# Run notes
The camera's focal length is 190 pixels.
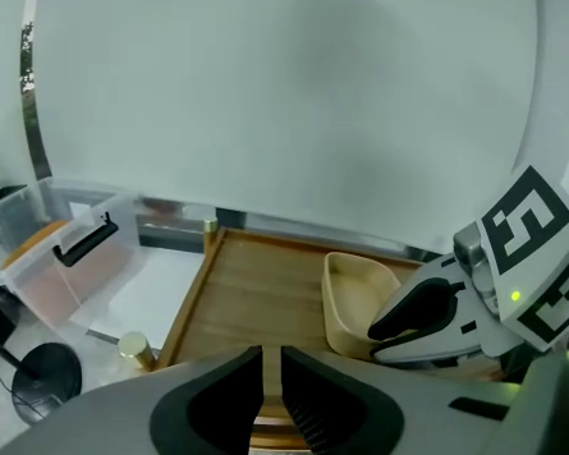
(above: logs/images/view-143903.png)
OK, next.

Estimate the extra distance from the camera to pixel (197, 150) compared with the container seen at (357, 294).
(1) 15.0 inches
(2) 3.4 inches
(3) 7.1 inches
3
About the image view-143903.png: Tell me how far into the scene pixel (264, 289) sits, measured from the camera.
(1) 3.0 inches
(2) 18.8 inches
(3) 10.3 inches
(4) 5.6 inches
3
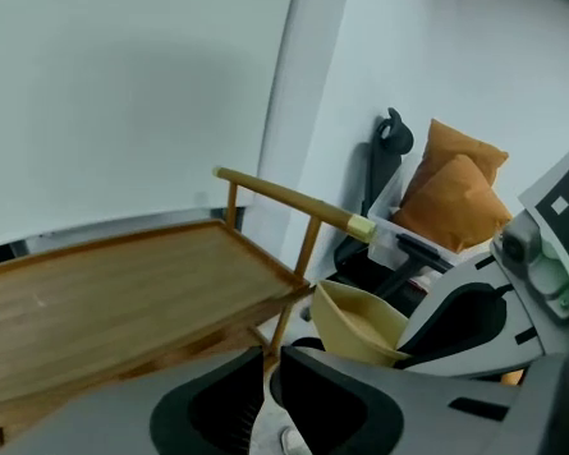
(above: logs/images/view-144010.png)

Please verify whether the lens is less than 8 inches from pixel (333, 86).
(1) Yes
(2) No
2
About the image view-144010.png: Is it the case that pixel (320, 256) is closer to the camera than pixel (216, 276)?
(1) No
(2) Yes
1
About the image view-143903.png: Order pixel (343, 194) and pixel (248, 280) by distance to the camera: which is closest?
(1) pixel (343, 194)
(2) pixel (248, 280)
2
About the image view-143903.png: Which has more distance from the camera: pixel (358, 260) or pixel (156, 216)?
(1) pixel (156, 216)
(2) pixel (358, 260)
1
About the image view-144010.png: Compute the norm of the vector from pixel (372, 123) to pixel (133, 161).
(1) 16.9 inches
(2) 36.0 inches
2
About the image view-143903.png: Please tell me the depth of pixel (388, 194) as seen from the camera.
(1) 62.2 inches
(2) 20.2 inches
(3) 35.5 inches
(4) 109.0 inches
2
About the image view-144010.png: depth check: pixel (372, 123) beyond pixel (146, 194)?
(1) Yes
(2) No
1
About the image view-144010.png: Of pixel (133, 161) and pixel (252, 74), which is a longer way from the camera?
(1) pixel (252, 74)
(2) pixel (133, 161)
1
